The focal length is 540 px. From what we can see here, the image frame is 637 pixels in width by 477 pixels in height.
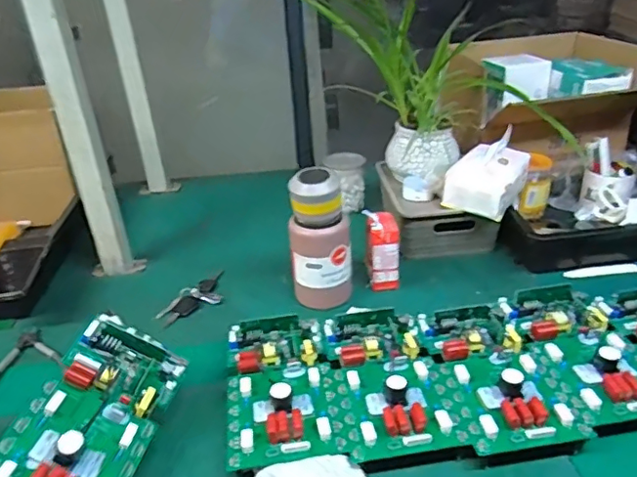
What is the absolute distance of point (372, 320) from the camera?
718 mm

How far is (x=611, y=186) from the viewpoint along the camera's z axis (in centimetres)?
96.2

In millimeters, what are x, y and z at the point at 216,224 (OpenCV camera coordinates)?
(-202, -28, 1077)

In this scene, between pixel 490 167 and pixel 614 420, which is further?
pixel 490 167

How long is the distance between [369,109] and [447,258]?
5.686 feet

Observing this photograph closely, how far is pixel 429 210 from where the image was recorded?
90.8 centimetres

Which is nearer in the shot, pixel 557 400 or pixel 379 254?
pixel 557 400

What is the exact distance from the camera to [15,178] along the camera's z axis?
104.5 cm

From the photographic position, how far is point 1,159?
1024 millimetres

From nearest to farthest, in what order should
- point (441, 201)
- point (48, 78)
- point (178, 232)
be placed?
1. point (48, 78)
2. point (441, 201)
3. point (178, 232)

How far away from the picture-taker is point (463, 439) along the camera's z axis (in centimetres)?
55.8

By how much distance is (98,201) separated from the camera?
0.884 metres

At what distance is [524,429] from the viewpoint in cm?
56.3

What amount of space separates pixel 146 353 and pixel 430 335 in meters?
0.351

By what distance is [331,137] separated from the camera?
8.547ft

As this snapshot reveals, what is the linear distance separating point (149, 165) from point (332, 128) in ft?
4.842

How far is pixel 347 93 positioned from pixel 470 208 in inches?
68.40

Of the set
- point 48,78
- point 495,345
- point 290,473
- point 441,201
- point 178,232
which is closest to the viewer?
point 290,473

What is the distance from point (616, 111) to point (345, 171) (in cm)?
50.9

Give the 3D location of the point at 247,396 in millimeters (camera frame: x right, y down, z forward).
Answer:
(-82, 182, 628)

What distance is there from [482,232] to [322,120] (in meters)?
1.557

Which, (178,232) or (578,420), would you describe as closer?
(578,420)

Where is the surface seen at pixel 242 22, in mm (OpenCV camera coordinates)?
(-312, -889, 2245)
